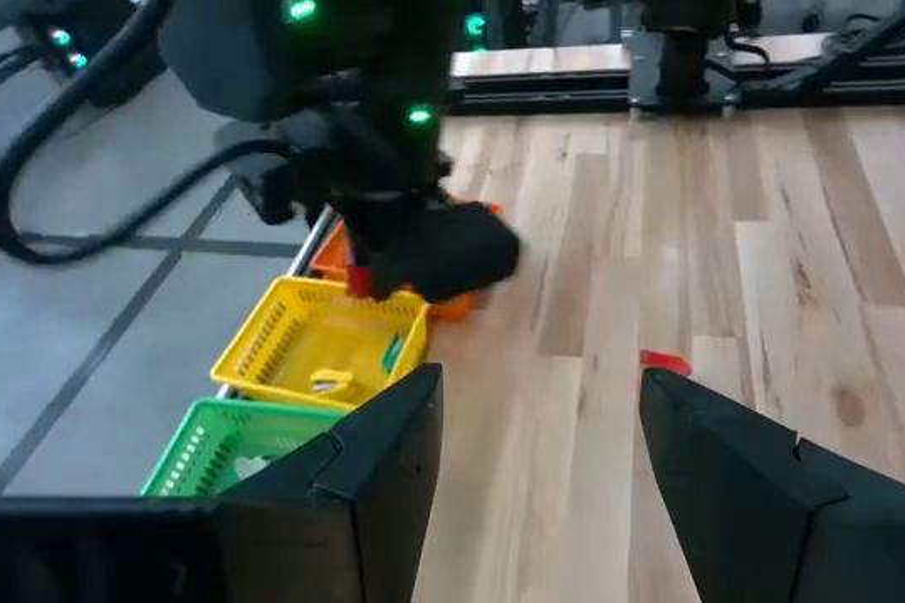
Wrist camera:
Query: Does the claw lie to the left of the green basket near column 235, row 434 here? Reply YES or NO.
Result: NO
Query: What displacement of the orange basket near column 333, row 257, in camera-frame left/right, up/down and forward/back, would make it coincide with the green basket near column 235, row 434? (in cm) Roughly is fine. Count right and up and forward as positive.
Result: -5, -15, -8
